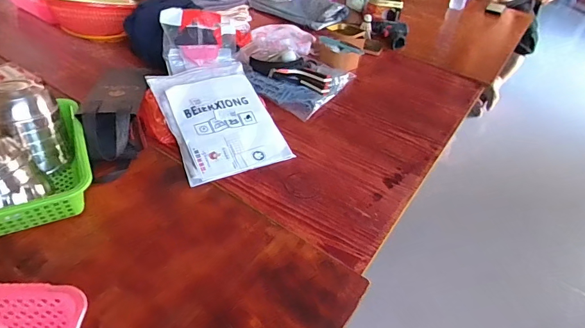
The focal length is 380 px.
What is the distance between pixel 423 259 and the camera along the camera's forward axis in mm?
1591

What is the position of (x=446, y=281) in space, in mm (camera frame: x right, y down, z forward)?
(648, 495, 1577)

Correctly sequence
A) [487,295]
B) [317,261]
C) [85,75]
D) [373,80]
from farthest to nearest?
1. [487,295]
2. [373,80]
3. [85,75]
4. [317,261]

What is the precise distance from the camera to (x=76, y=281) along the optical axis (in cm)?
55.3

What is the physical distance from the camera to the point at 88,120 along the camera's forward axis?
0.696 meters

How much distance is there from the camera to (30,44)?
1170 mm

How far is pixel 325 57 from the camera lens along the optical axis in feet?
3.835

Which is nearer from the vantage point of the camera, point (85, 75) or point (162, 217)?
point (162, 217)

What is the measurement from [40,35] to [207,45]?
2.176 feet

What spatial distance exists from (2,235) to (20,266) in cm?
7.5

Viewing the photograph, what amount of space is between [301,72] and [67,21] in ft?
2.259

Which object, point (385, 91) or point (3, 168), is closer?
point (3, 168)

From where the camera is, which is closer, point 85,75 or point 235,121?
point 235,121

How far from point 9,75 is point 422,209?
140.0 cm

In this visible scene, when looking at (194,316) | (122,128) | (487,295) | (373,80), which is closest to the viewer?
(194,316)

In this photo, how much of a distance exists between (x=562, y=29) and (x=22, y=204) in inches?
99.16

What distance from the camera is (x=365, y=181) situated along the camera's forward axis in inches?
31.16

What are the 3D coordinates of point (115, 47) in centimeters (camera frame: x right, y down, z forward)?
(-54.0, -35.8, 114.6)

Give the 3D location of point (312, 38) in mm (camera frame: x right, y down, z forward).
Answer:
(65, -416, 1239)

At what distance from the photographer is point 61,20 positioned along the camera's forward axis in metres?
1.065

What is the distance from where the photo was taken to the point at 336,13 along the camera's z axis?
1.401 m

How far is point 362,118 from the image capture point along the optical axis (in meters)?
0.975

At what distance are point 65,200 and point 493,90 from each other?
6.381ft
